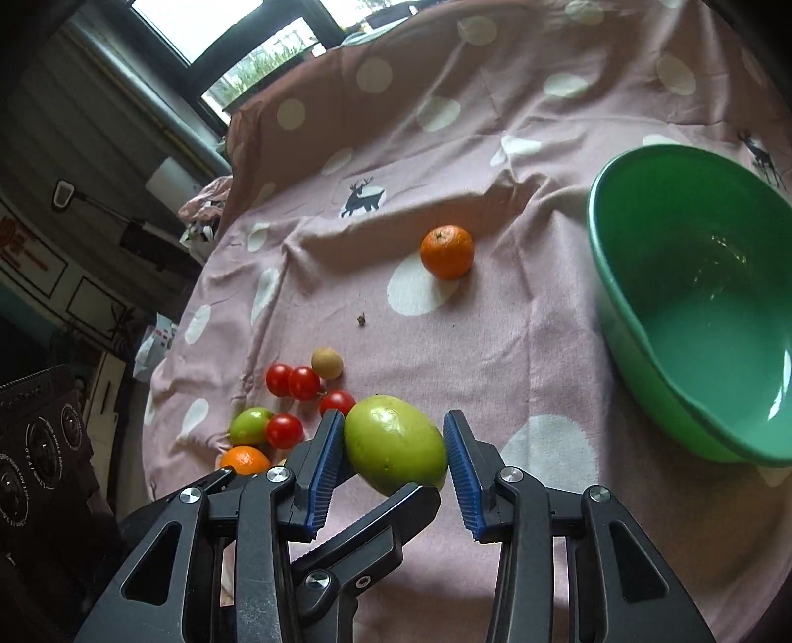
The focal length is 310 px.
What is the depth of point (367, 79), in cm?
38.3
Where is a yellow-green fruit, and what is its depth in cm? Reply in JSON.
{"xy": [248, 427], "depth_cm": 22.6}
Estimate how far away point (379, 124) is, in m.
0.415
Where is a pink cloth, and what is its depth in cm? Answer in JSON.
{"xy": [482, 116], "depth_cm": 31.6}
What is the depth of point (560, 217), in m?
0.181
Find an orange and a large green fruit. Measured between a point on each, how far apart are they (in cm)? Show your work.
Orange: pixel (446, 249), depth ≈ 21.6 cm
Large green fruit: pixel (394, 447), depth ≈ 9.8 cm
Offset in the image plane ≈ 11.0 cm
Depth offset = 21.6 - 9.8 = 11.8 cm
Total distance = √(offset in the image plane² + depth offset²) = √(11.0² + 11.8²) = 16.1 cm
